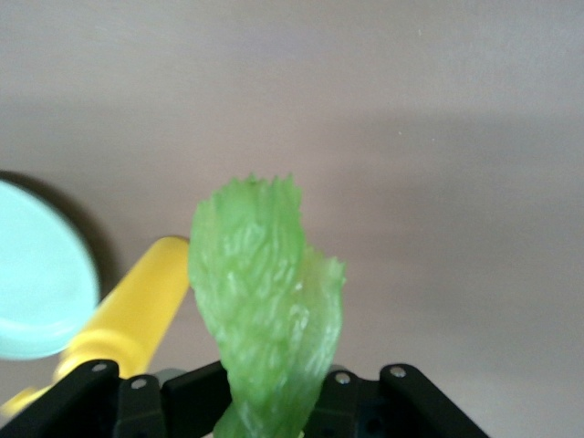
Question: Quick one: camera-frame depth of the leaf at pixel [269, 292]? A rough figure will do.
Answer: 11 cm.

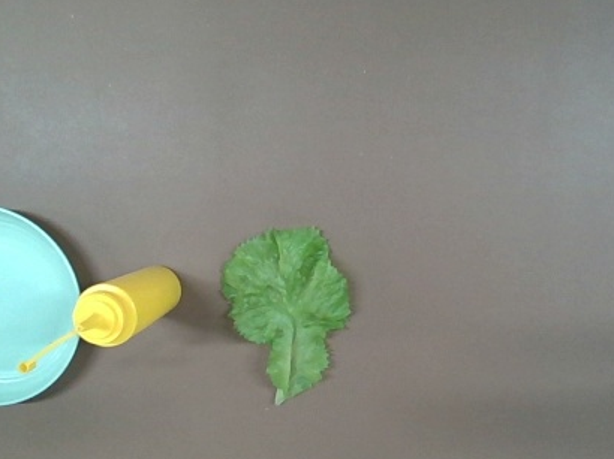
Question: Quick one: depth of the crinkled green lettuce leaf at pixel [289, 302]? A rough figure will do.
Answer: 54 cm.

